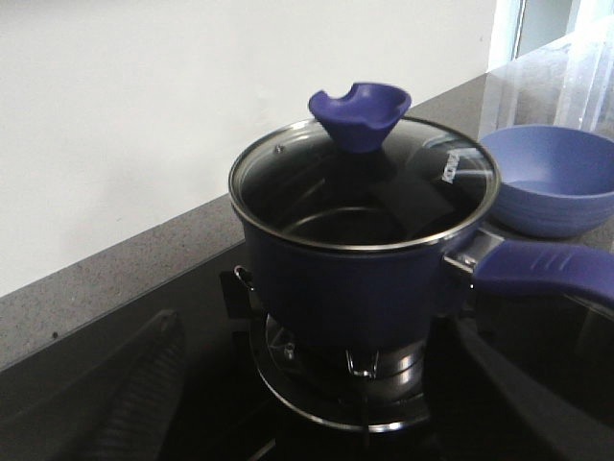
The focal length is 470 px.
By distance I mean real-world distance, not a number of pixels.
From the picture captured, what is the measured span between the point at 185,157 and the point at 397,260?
34.2cm

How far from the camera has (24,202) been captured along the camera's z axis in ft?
1.413

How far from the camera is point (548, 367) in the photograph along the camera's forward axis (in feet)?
1.127

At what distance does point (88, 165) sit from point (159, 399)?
41.4 centimetres

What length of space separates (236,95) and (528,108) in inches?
17.46

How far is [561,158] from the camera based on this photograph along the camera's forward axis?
522 millimetres

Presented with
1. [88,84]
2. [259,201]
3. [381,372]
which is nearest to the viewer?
[259,201]

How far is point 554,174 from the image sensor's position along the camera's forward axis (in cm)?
52.8

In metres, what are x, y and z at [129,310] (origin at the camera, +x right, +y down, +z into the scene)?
(-0.157, 0.088, 0.421)

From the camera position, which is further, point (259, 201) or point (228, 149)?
point (228, 149)

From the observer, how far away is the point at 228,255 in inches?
18.65

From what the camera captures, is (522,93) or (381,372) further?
(522,93)

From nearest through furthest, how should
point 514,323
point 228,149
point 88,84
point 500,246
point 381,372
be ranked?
point 500,246 → point 381,372 → point 514,323 → point 88,84 → point 228,149

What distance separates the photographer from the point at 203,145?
528 mm

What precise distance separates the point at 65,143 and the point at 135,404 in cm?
41.2

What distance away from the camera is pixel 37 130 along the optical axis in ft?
1.361

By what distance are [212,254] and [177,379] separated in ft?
1.245

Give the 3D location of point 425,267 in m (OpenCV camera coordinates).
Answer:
(0.063, 0.030, 0.253)

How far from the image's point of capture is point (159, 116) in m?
0.482

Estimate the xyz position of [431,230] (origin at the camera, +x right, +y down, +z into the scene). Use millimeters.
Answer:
(65, 10, 248)

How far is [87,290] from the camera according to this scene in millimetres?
451

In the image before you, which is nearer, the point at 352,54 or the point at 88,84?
the point at 88,84

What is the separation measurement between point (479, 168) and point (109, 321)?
1.065 feet
